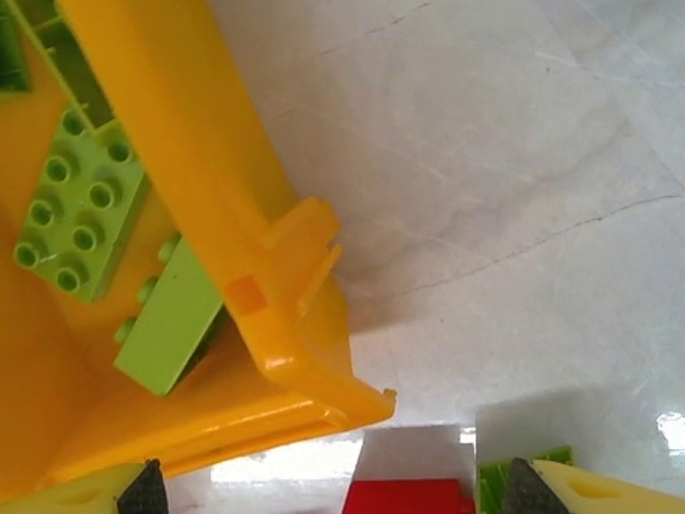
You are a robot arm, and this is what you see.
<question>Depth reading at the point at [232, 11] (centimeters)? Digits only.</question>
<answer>17.3</answer>
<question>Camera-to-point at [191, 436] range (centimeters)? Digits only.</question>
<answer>16.4</answer>
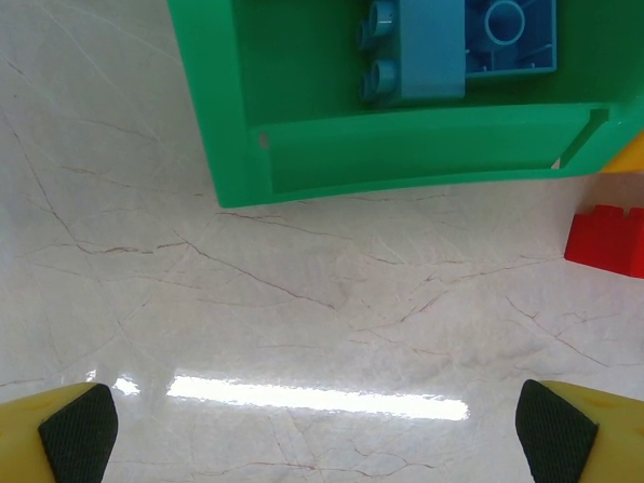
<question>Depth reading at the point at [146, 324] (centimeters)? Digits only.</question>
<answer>15.0</answer>
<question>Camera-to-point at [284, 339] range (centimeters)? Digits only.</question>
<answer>16.0</answer>
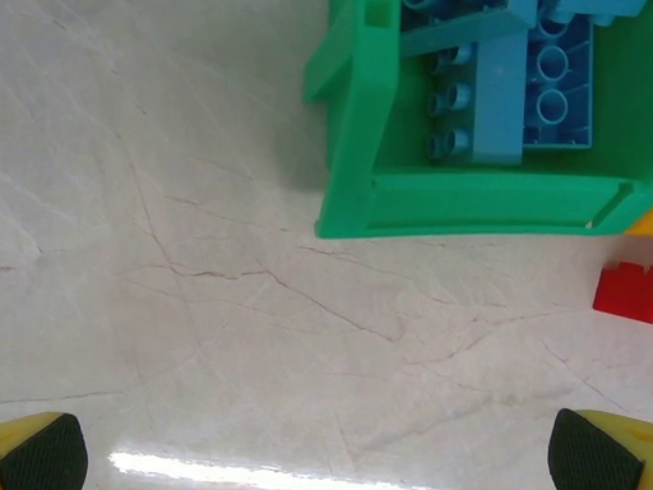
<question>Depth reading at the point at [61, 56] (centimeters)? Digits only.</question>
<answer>17.3</answer>
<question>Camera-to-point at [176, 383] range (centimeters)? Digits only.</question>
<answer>18.9</answer>
